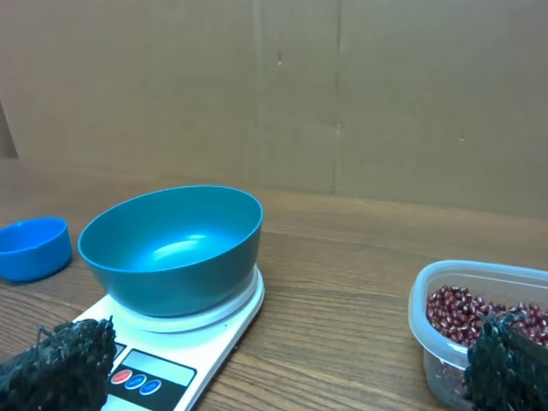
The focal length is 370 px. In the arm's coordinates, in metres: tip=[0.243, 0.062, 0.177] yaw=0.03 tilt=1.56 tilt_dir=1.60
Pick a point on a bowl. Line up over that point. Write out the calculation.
Bowl: pixel (167, 247)
Spot straight below the gripper: below the image
Gap right in the image ≈ -0.151 m
Gap up in the image ≈ 0.287 m
Image right, in the arm's axes = (cos(yaw), sin(yaw)) = (cos(0.03), sin(0.03)) = (1.000, 0.030)
Image up, in the arm's axes = (-sin(yaw), cos(yaw)) = (-0.030, 1.000)
Move = gap right * image right + gap up * image up = -0.151 * (1.000, 0.030) + 0.287 * (-0.030, 1.000) = (-0.160, 0.282) m
Goal = tip + move = (0.243, 0.062) + (-0.160, 0.282) = (0.083, 0.344) m
Distance to move = sqrt((-0.160)^2 + 0.282^2) = 0.324 m
Lined up already (within 0.02 m)? 0.324 >= 0.02, so no
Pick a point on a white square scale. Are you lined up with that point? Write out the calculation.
White square scale: pixel (171, 354)
Spot straight below the gripper: below the image
Gap right in the image ≈ -0.108 m
Gap up in the image ≈ 0.153 m
Image right, in the arm's axes = (cos(yaw), sin(yaw)) = (cos(0.03), sin(0.03)) = (1.000, 0.030)
Image up, in the arm's axes = (-sin(yaw), cos(yaw)) = (-0.030, 1.000)
Move = gap right * image right + gap up * image up = -0.108 * (1.000, 0.030) + 0.153 * (-0.030, 1.000) = (-0.113, 0.150) m
Goal = tip + move = (0.243, 0.062) + (-0.113, 0.150) = (0.130, 0.212) m
Distance to move = sqrt((-0.113)^2 + 0.150^2) = 0.188 m
Lined up (within 0.02 m)? 0.188 >= 0.02, so no
